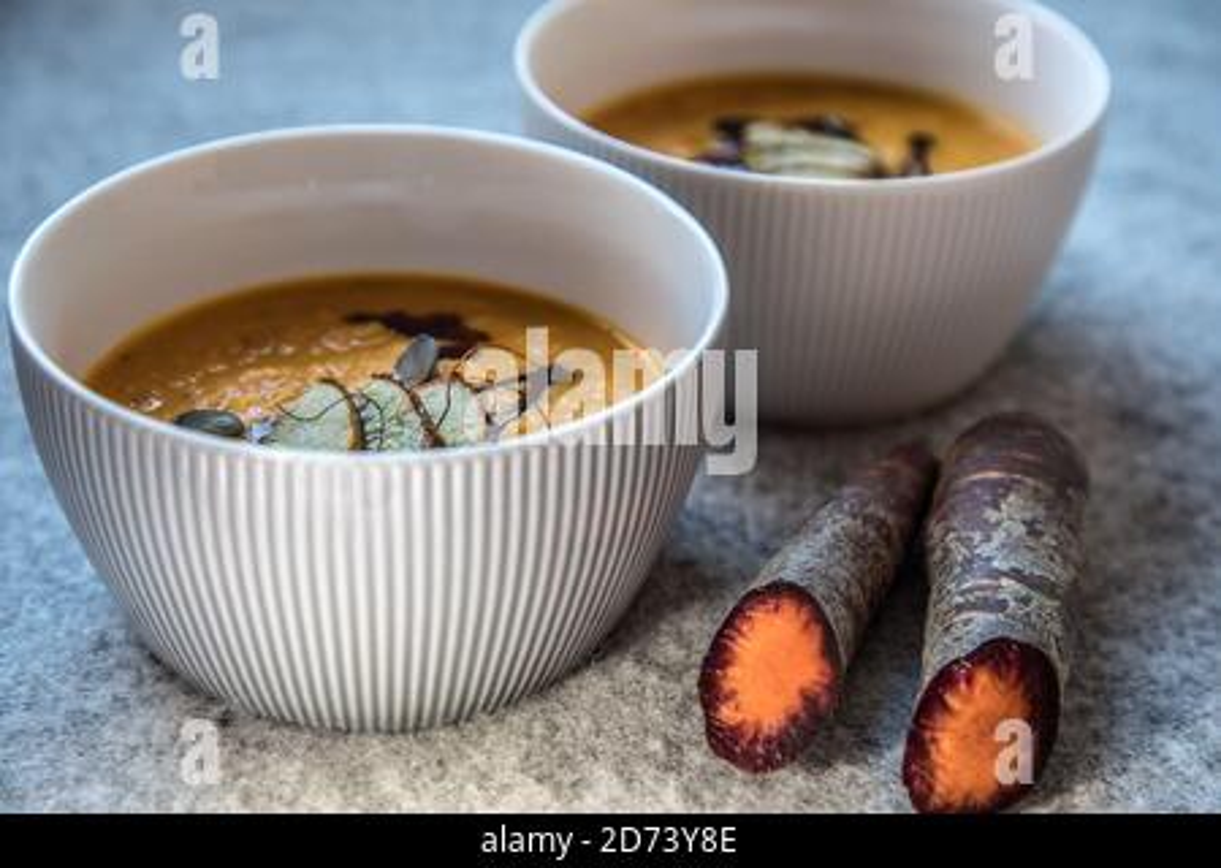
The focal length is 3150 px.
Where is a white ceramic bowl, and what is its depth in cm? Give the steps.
Pixel: (359, 524)
Endpoints: (23, 383), (695, 459)
Span in pixels = √((695 − 23)² + (459 − 383)²) = 676 px
Actual span ≈ 13.3 cm
Depth = focal length × actual span ÷ span in pixels = 3150 × 13.3 ÷ 676 = 62.0 cm
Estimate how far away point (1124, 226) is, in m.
0.86
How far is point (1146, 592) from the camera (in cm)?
69.4
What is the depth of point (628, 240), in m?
0.68
